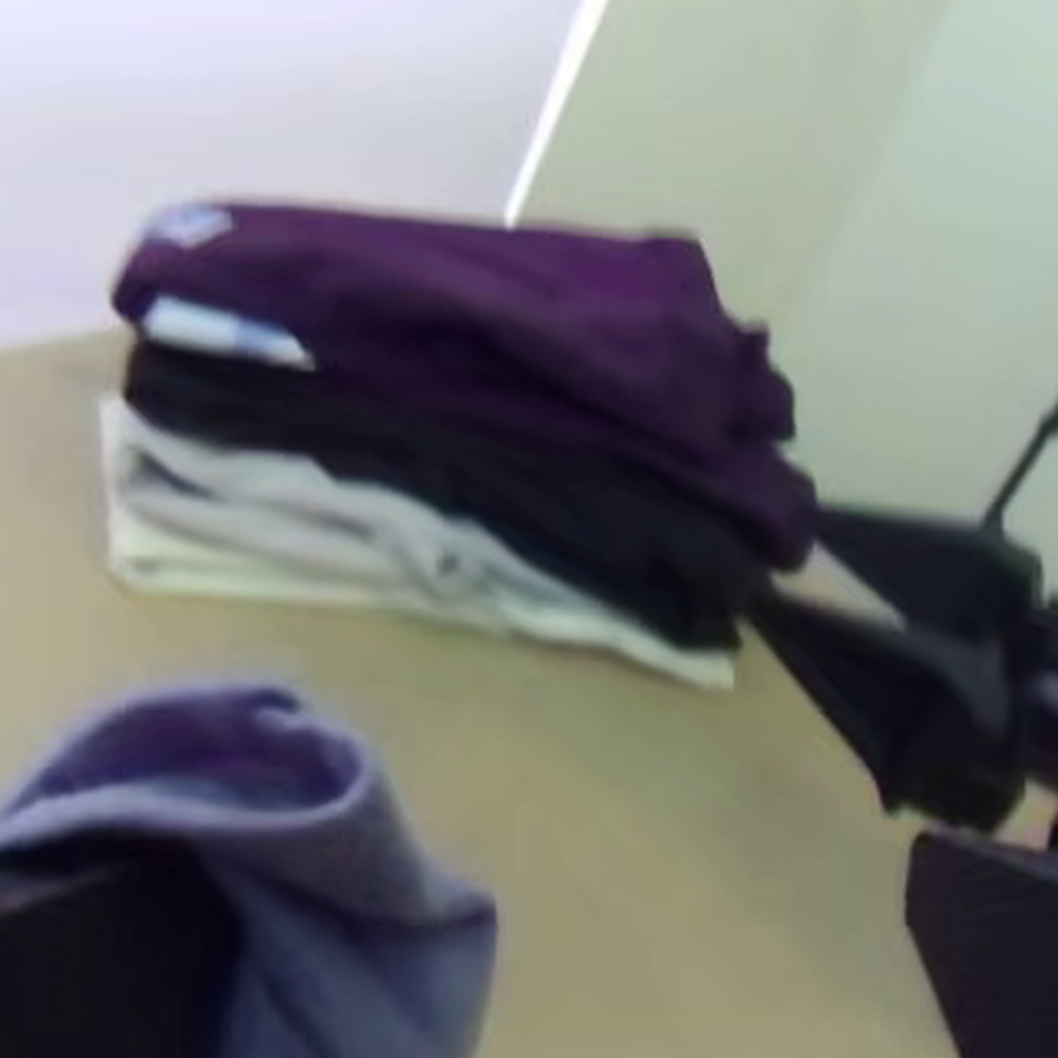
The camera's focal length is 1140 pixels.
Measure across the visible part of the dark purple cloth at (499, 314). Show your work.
Physical size ≈ 31.3 cm
Opposite edges: (205, 205), (791, 422)
Apparent size = √((791 - 205)² + (422 - 205)²) = 625 px
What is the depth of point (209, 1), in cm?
70.0
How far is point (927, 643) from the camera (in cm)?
35.8
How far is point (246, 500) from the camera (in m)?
0.485
